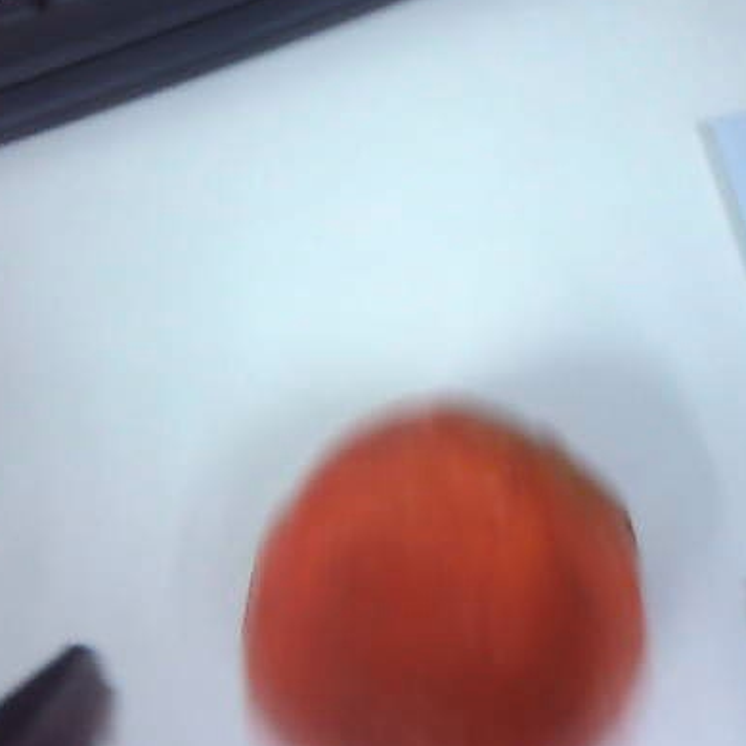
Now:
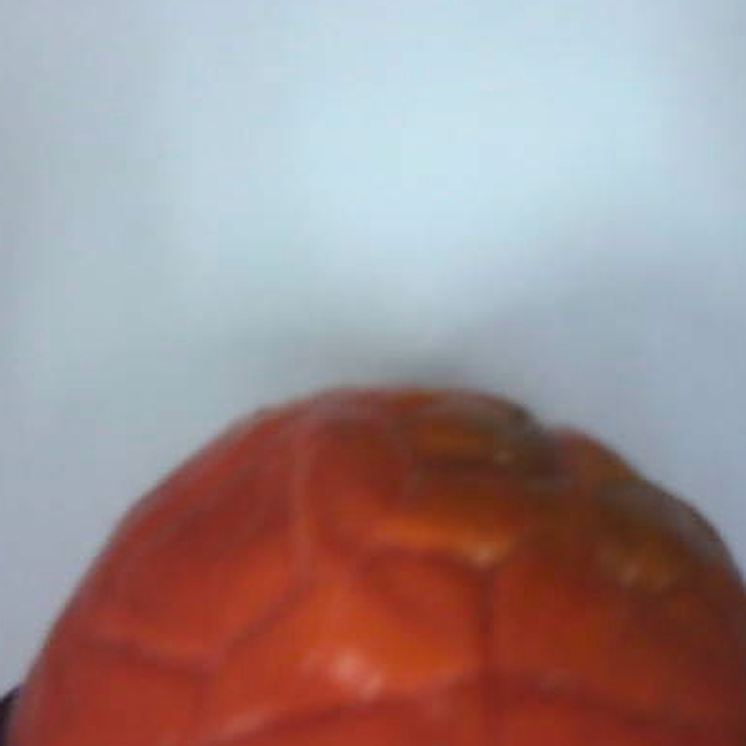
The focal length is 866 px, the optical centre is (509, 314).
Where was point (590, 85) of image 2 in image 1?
[537, 255]
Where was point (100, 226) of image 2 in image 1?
[244, 355]
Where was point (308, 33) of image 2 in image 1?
[366, 234]
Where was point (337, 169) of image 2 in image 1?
[386, 313]
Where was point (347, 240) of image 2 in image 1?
[394, 354]
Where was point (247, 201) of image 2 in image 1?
[332, 335]
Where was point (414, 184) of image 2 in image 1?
[433, 319]
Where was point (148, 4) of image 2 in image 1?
[267, 222]
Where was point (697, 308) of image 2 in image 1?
[606, 382]
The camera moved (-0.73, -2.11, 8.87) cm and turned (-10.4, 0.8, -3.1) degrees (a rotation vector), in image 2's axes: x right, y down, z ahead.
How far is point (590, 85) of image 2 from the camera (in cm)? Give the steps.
In image 1: (537, 255)
Lens distortion: small
With the camera's turn undone = (537, 255) rotated by (10.4, -0.8, 3.1) degrees = (533, 95)
Shift in x = 533 - 590 = -57 px
Pixels from centre = 533 - 509 = 24 px
Depth = (focal length * move right - pixels from centre * move ahead) / shift = (866 * (-0.73) - 24 * 8.87) / (-57) = (-632.18 - 212.88) / (-57) = -845.06 / (-57) = 14.8 cm
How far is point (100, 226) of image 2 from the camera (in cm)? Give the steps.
In image 1: (244, 355)
Lens distortion: small
With the camera's turn undone = (244, 355) rotated by (10.4, -0.8, 3.1) degrees = (231, 182)
Shift in x = 231 - 100 = 131 px
Pixels from centre = 231 - 509 = -278 px
Depth = (focal length * move right - pixels from centre * move ahead) / shift = (866 * (-0.73) - (-278) * 8.87) / 131 = (-632.18 - (-2465.86)) / 131 = 1833.68 / 131 = 14.0 cm
